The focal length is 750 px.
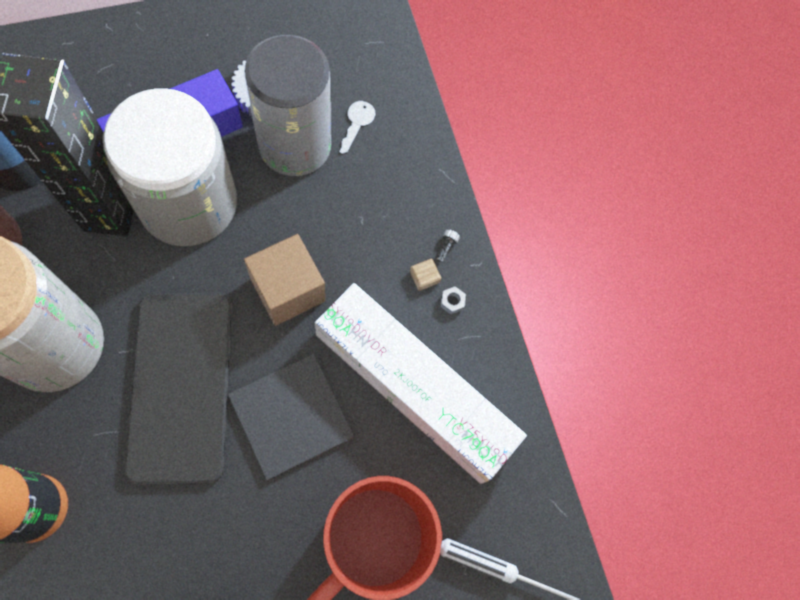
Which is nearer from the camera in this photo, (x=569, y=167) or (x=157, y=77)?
(x=157, y=77)

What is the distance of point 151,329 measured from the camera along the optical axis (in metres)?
0.622

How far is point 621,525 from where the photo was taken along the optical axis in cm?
133.0

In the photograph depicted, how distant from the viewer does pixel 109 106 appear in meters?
0.691

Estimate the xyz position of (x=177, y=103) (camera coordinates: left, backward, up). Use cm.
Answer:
(16.8, -56.2, 14.8)

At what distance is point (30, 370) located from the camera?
537mm

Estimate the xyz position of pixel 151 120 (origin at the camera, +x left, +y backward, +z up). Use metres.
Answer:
(0.185, -0.556, 0.134)

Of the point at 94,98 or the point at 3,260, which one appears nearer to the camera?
the point at 3,260

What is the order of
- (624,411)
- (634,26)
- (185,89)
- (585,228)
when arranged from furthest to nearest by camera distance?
1. (634,26)
2. (585,228)
3. (624,411)
4. (185,89)

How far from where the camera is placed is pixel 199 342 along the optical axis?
2.040 ft

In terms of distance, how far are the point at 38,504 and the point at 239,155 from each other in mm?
337

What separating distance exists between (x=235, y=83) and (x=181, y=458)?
13.42 inches

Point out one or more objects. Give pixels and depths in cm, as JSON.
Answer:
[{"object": "key", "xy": [358, 121], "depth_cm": 70.3}, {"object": "nut", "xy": [456, 294], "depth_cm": 65.5}]

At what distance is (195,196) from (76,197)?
3.76 inches

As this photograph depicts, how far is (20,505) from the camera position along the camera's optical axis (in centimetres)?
49.6

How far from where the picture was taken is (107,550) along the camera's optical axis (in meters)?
0.575

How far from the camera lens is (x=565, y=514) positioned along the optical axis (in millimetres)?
611

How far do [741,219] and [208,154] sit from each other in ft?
4.263
